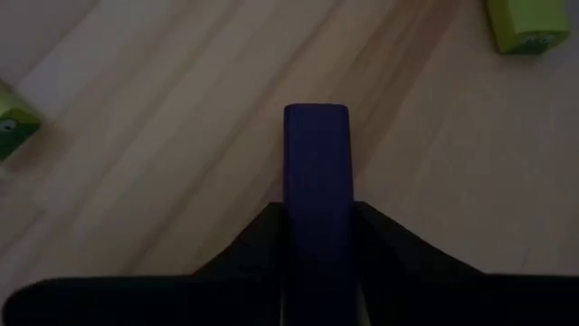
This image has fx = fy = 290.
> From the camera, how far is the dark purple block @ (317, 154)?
97 millimetres
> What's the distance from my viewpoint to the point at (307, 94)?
107 millimetres
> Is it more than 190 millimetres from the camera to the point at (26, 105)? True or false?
False
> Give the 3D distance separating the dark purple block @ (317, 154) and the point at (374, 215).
27 millimetres
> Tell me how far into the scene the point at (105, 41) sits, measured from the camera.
110 millimetres
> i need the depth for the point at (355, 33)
114 millimetres
